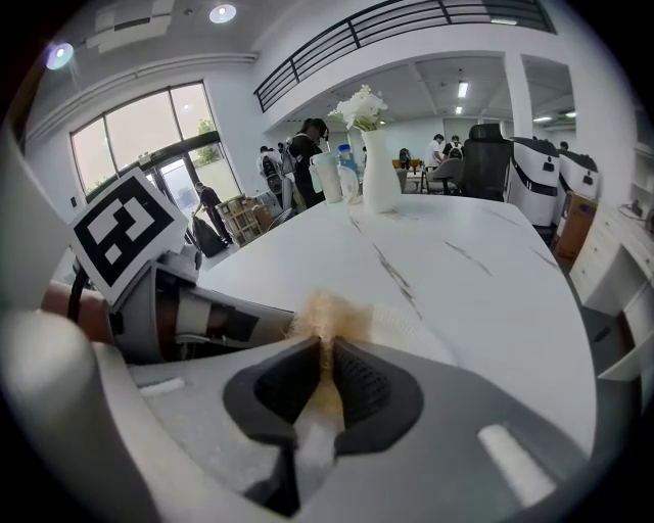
How far away does the tan scrubber at (321, 312) sit from the point where this was shot (cm)? Roughly is fine. Reply in plain English.
Looks like 12 centimetres.
How far away does the plate at (418, 332) sit from the point where this was shot (cm)? Roughly is fine. Reply in plain English.
Looks like 13 centimetres.
How far away does the spot at (236, 135) sit from the point where this was shot (cm)? Roughly is fine. Reply in plain English.
Looks like 282 centimetres.
